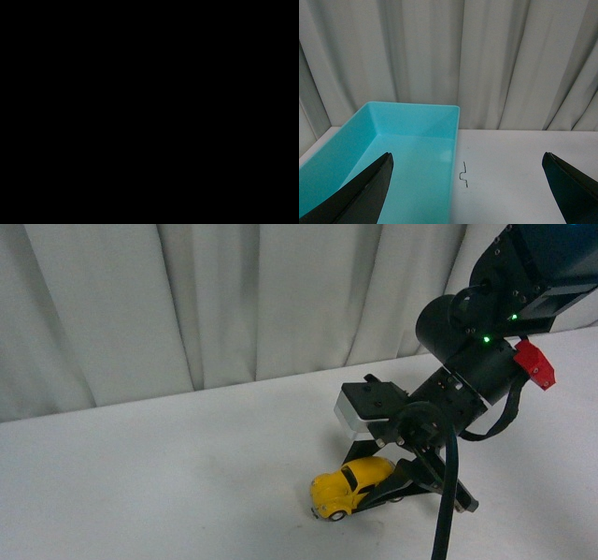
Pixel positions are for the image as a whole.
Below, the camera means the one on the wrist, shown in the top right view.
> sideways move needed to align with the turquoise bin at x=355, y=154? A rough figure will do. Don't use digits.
two hundred twenty-two millimetres to the left
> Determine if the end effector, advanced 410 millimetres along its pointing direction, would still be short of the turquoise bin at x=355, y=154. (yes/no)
no
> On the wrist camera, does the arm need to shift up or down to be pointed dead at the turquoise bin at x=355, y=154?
down
